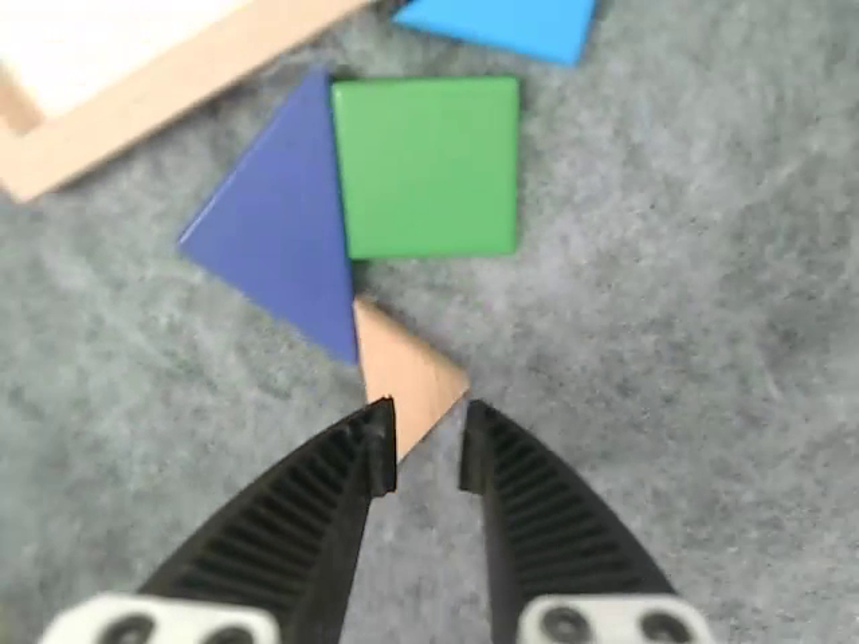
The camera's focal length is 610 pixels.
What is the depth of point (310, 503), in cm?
9.8
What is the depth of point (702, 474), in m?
0.160
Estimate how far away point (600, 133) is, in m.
0.125
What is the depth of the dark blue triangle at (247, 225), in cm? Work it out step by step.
True span ≈ 3.2 cm
Edges: (181, 233), (341, 215)
Apparent span = √((341 - 181)² + (233 - 215)²) = 161 px
Distance = focal length × true span / apparent span = 610 × 3.2 / 161 = 12.1 cm
